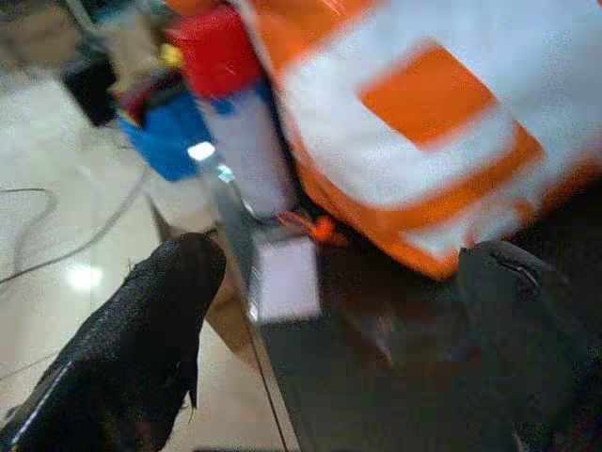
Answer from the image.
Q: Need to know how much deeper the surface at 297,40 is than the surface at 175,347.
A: Around 0.148m.
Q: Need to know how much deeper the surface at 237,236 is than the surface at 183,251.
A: Around 0.323m.
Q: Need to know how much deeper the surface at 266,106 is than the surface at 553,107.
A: Around 0.084m.
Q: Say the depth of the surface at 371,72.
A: Around 0.207m.
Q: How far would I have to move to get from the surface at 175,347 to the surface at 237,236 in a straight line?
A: Around 0.338m.
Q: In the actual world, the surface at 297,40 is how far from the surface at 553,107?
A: Around 0.157m.
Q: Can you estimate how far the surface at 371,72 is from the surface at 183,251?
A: Around 0.164m.
